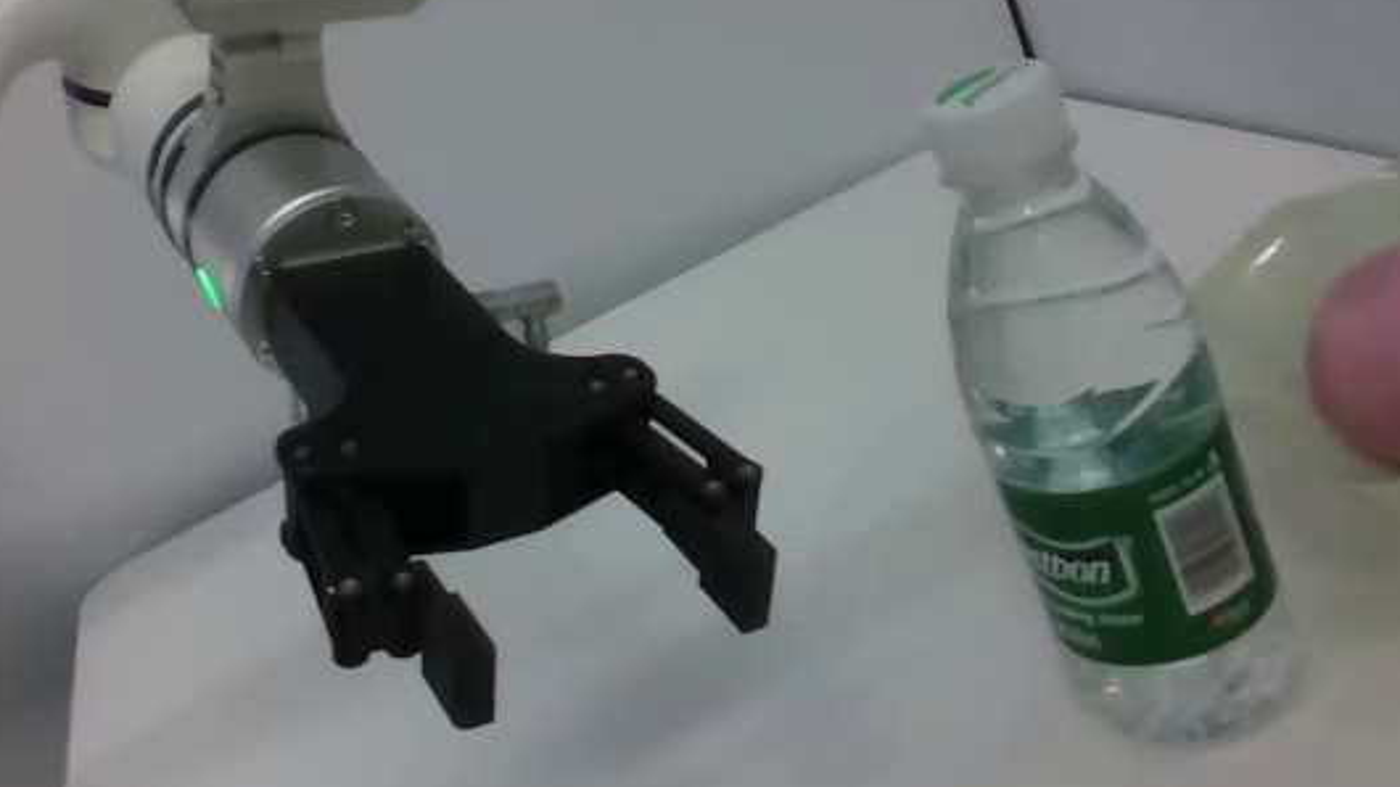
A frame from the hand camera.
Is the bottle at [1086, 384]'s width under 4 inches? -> Yes.
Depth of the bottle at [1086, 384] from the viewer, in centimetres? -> 37.6 centimetres.
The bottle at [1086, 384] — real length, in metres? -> 0.180 metres.
